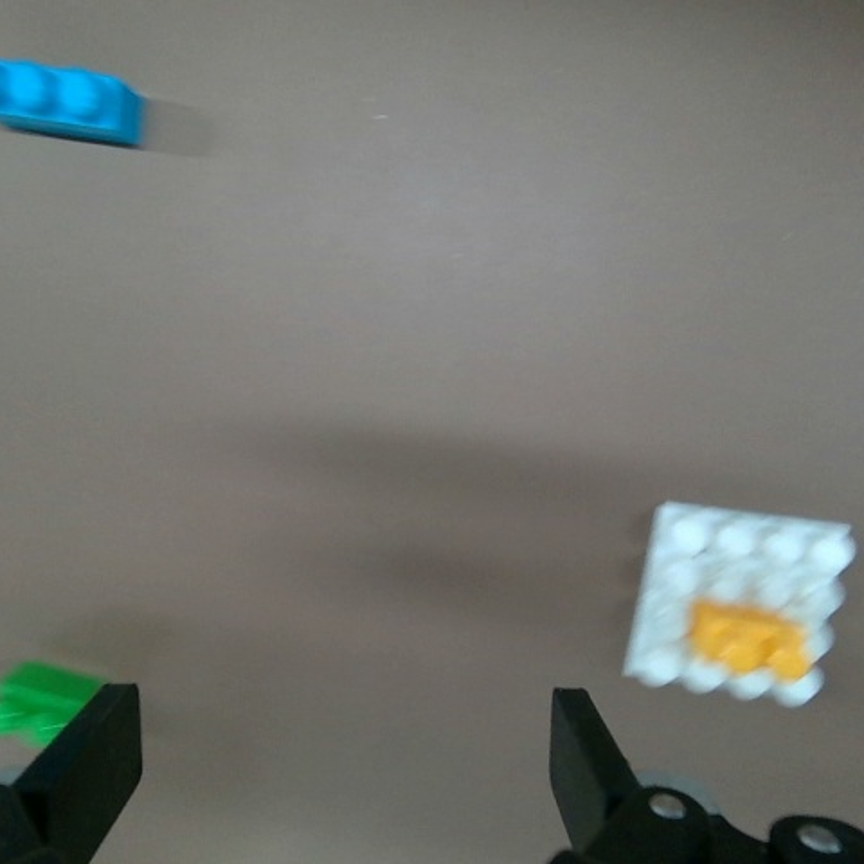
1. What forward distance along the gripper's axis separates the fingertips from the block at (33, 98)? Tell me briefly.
Something like 276mm.
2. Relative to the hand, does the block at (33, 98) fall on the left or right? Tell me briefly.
Left for the block at (33, 98).
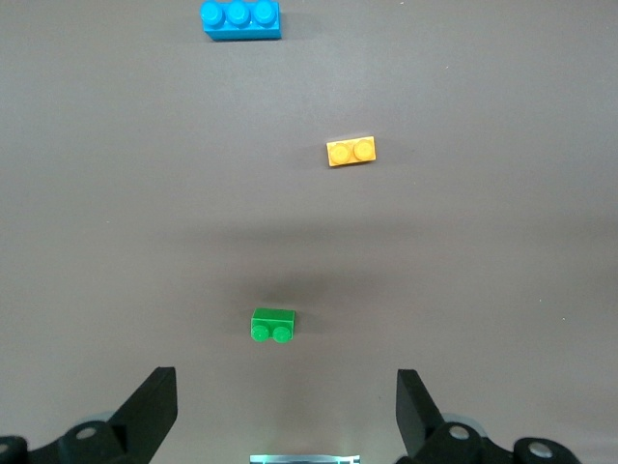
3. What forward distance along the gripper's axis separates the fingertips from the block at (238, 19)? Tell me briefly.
Something like 311mm.
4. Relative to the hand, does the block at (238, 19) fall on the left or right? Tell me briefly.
Left for the block at (238, 19).
